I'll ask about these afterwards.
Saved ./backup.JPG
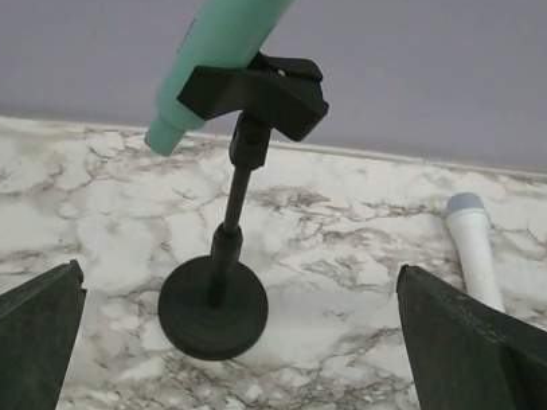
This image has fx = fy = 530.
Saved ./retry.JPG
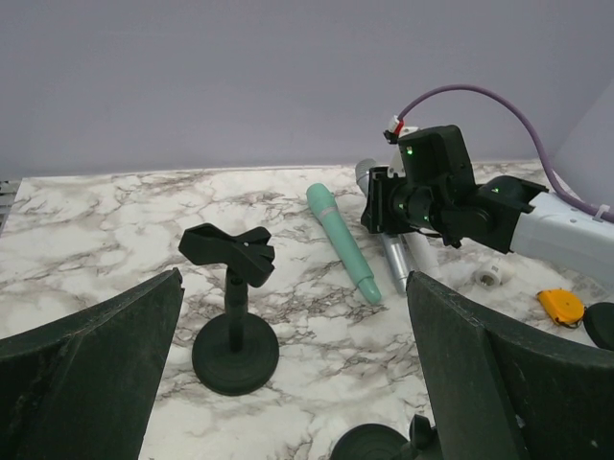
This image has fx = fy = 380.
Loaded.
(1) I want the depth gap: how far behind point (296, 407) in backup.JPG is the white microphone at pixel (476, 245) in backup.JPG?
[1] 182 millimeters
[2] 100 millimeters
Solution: 2
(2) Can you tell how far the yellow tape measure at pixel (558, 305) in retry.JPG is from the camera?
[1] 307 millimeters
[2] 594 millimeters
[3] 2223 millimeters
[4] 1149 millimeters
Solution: 2
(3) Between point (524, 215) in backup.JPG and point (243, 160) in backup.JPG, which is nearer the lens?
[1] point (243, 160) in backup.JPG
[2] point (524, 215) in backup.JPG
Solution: 1
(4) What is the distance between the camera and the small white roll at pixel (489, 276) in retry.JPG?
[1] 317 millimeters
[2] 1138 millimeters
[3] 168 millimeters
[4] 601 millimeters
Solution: 4
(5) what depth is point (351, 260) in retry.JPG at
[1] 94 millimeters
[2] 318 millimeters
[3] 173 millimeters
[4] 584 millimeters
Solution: 4
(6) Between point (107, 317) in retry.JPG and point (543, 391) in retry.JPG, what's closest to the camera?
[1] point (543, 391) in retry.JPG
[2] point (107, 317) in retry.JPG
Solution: 1
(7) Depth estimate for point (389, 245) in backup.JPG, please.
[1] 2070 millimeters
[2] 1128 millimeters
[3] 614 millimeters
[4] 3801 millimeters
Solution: 3
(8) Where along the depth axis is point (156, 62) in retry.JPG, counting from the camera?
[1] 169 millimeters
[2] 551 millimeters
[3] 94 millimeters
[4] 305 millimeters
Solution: 2
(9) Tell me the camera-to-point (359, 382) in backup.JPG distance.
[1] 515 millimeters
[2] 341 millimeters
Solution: 1
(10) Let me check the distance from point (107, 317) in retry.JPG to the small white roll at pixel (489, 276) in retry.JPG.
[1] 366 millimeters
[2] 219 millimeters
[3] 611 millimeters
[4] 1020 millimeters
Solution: 3
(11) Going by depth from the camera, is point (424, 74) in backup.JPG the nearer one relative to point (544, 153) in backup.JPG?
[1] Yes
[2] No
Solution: 1
